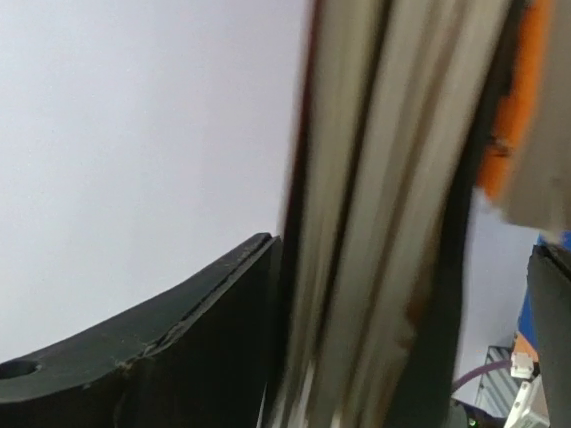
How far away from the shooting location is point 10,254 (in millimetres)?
1034

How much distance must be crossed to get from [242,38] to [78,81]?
234 millimetres

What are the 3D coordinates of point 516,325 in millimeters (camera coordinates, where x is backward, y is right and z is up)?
(-1088, 402, -196)

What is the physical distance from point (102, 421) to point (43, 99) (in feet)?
3.14

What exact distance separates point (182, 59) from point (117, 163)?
7.10 inches

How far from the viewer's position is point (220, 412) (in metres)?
0.11

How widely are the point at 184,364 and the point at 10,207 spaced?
0.99 meters

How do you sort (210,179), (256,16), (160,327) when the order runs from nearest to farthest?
1. (160,327)
2. (256,16)
3. (210,179)

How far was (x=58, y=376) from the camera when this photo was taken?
0.07 m

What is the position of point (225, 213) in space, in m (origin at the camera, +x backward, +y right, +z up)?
(-1.024, -0.086, 0.003)

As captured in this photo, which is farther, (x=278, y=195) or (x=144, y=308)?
(x=278, y=195)

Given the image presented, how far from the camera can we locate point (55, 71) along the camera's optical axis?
94.6 cm

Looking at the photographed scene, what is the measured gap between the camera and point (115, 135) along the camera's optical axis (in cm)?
97.8

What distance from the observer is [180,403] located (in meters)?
0.09

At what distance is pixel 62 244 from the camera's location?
103.1 cm

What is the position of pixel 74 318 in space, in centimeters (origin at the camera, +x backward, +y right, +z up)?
(-107.2, -31.4, -15.7)

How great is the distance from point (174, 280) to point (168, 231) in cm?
8.1

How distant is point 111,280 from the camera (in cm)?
105.4

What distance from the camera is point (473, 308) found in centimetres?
109.4

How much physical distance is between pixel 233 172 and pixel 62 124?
0.24 meters

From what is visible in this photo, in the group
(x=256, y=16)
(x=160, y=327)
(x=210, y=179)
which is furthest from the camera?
(x=210, y=179)

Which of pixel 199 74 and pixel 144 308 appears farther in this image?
pixel 199 74

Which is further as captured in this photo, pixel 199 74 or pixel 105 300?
pixel 105 300
